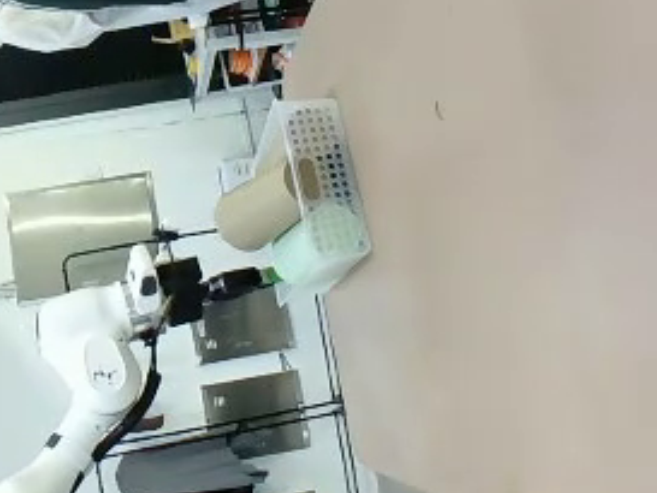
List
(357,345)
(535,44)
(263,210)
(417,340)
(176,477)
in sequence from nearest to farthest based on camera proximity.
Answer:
(535,44), (417,340), (263,210), (357,345), (176,477)

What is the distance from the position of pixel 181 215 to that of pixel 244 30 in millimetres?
1378

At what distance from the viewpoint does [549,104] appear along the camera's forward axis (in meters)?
0.540

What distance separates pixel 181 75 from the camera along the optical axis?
167.40 inches

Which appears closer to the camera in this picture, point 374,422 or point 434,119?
point 434,119

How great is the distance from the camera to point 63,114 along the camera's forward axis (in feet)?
13.463

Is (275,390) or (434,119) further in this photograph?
(275,390)

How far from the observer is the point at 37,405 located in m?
3.923

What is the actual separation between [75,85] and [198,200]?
2.732ft

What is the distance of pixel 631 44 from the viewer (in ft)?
1.448

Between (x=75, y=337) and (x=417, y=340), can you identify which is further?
(x=75, y=337)

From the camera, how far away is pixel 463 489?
80.5 cm

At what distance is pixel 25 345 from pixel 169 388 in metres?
0.724

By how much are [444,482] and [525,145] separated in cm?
41.0

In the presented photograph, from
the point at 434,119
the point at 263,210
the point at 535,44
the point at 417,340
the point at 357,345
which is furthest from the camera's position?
the point at 357,345

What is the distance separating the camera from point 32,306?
398.2 centimetres

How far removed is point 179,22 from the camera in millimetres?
3227

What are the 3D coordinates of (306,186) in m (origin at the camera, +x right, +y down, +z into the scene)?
(-0.023, -0.066, 0.960)

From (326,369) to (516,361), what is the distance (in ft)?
11.854

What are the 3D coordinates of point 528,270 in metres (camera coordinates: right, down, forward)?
(0.143, 0.017, 0.611)

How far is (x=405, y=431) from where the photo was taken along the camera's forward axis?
96.4 centimetres

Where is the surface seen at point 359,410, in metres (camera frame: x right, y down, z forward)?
(0.044, 0.217, 1.150)

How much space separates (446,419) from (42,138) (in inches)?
144.77
